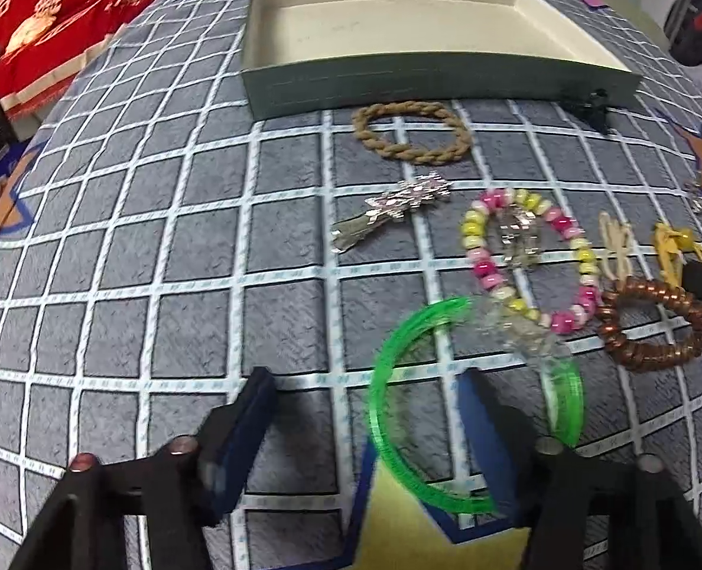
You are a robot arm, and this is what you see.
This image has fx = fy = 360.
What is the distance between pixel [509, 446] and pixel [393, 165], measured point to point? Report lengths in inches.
5.4in.
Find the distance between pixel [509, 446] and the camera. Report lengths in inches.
2.9in.
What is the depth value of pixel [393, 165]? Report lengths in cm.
17.0cm.
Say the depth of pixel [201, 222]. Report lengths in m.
0.158m.
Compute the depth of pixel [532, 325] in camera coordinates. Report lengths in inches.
4.9in.
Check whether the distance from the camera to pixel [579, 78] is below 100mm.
No.
